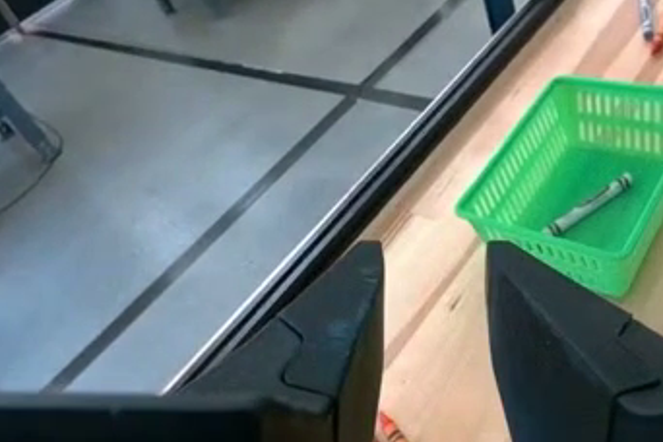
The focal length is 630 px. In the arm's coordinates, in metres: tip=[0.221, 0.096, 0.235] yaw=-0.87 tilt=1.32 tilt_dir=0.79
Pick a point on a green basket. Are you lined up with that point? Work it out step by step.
Green basket: pixel (537, 198)
Where the gripper would land, going straight down: below the image
Offset right in the image ≈ 0.029 m
Offset up in the image ≈ 0.280 m
Image right, in the arm's axes = (cos(yaw), sin(yaw)) = (cos(-0.87), sin(-0.87)) = (0.645, -0.764)
Image up, in the arm's axes = (-sin(yaw), cos(yaw)) = (0.764, 0.645)
Move = offset right · image right + offset up · image up = 0.029 · (0.645, -0.764) + 0.280 · (0.764, 0.645) = (0.233, 0.158) m
Goal = tip + move = (0.221, 0.096) + (0.233, 0.158) = (0.454, 0.254) m
Distance to move = √(0.233² + 0.158²) = 0.282 m
Lined up (within 0.02 m)? 0.282 ≥ 0.02, so no
